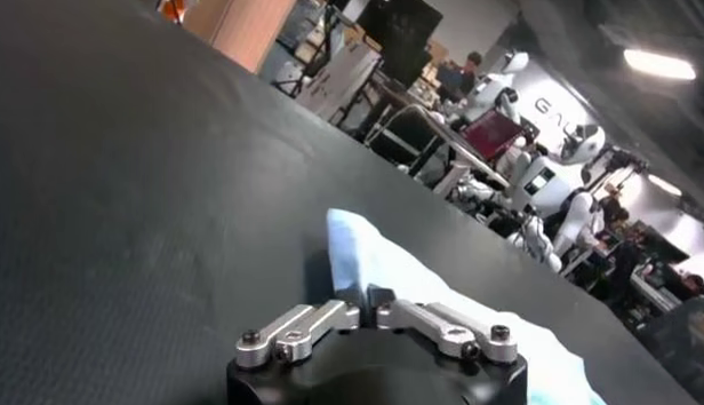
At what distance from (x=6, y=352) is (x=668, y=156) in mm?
6771

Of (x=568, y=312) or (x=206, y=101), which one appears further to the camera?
(x=568, y=312)

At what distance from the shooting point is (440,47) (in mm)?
5739

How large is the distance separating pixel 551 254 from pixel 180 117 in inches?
75.99

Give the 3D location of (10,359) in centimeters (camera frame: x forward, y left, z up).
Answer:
(12.1, 11.2, -5.1)

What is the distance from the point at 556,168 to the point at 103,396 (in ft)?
7.20

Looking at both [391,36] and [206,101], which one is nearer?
[206,101]

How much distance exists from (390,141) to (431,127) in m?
2.19

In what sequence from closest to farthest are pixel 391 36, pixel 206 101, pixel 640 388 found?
pixel 206 101
pixel 640 388
pixel 391 36

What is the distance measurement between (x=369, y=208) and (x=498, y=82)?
2754mm

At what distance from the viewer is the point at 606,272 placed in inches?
118.16

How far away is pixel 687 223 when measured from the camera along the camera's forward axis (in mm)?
5030

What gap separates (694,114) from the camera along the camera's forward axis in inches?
195.41

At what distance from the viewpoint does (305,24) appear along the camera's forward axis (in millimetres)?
5291

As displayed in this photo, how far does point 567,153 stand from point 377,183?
71.35 inches

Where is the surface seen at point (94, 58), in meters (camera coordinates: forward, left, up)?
(0.298, 0.207, 0.115)

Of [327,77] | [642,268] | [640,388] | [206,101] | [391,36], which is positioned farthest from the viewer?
[642,268]

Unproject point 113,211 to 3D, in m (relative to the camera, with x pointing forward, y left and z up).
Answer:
(0.194, 0.125, -0.005)

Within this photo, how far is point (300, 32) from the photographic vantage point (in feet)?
17.66

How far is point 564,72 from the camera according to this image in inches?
215.95

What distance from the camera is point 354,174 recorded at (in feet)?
1.57

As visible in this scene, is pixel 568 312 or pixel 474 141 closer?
pixel 568 312

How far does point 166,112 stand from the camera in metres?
0.30
